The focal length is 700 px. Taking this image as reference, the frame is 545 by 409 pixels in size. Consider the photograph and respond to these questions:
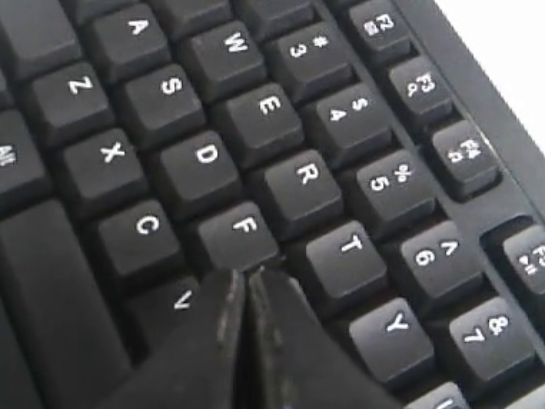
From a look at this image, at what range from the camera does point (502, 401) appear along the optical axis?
0.150m

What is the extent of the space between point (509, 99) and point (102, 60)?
11.3 cm

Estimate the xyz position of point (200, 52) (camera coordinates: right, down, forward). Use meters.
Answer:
(-0.017, -0.036, 0.166)

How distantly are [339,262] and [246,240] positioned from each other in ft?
0.067

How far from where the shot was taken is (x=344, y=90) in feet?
0.549

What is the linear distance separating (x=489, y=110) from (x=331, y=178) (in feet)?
0.146

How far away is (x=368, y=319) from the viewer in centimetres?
15.1

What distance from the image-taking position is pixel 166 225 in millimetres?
152

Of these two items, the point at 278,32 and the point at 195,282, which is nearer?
the point at 195,282

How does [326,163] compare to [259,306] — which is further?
[326,163]

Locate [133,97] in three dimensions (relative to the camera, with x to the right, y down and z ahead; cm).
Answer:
(-3.2, -2.5, 16.0)

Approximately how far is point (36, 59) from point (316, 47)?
0.067 m

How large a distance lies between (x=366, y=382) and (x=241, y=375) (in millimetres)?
23

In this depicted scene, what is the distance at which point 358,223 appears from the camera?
15.8cm

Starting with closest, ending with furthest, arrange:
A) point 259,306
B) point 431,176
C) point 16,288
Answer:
point 259,306 < point 16,288 < point 431,176

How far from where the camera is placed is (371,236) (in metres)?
0.159

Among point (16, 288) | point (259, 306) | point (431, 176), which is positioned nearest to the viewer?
point (259, 306)

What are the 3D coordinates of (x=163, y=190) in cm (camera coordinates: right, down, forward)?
(-2.4, -0.3, 15.6)

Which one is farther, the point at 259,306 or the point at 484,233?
the point at 484,233

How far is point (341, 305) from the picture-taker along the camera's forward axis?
152 millimetres

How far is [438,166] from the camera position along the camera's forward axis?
0.165m

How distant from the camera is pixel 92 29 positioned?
6.49 inches

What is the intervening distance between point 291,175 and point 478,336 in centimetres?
5.2
